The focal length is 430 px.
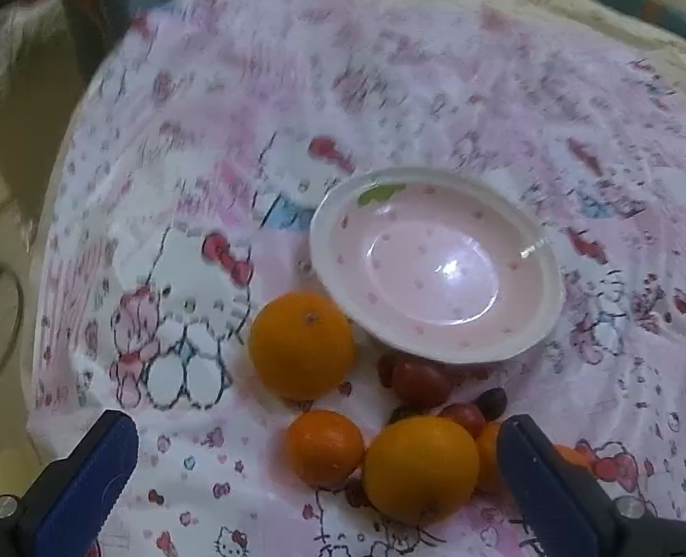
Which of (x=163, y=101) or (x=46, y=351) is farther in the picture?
(x=163, y=101)

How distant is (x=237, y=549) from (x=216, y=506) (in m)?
0.026

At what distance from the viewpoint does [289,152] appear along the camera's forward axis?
15.21 inches

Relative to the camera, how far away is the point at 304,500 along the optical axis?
204 mm

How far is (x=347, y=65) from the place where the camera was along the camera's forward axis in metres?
0.490

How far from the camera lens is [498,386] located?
272 millimetres

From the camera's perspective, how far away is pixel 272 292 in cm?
28.9

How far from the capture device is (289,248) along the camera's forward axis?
31.5 centimetres

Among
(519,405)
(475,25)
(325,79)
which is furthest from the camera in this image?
(475,25)

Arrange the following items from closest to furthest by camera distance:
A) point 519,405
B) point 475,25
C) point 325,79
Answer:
point 519,405 → point 325,79 → point 475,25

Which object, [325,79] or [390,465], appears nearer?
[390,465]

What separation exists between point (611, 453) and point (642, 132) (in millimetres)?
541

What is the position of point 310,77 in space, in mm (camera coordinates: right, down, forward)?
(-37, -248, 483)

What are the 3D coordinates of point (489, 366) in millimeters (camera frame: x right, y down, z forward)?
(103, 60, 281)

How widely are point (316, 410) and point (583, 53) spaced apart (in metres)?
0.884

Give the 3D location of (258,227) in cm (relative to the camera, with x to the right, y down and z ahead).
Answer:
(-6.4, -3.9, 31.8)

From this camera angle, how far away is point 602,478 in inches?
8.44

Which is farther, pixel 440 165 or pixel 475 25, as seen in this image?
pixel 475 25

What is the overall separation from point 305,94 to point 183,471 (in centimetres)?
41.1

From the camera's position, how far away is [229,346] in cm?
25.4

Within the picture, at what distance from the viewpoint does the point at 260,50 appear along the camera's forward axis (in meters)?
0.489

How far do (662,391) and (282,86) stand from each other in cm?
49.1

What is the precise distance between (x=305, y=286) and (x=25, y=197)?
2.838 ft
